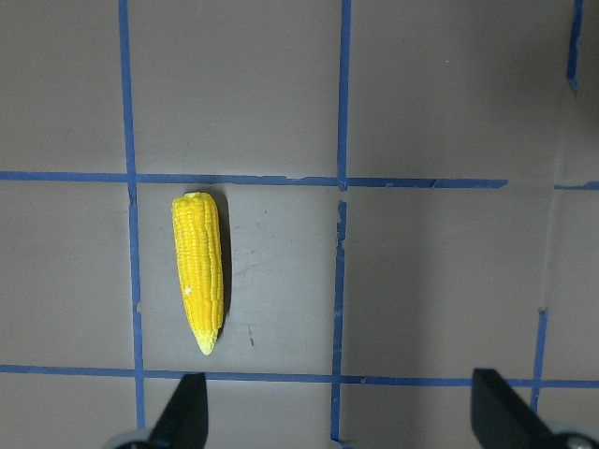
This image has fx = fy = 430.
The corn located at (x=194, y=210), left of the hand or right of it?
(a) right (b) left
b
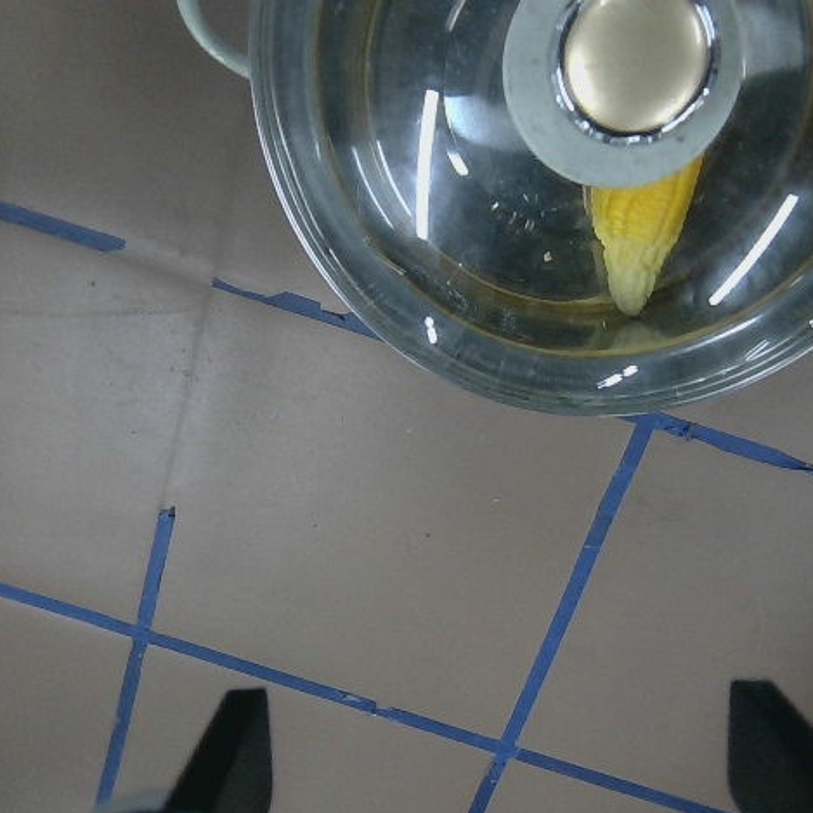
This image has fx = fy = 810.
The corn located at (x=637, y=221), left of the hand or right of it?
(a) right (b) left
a
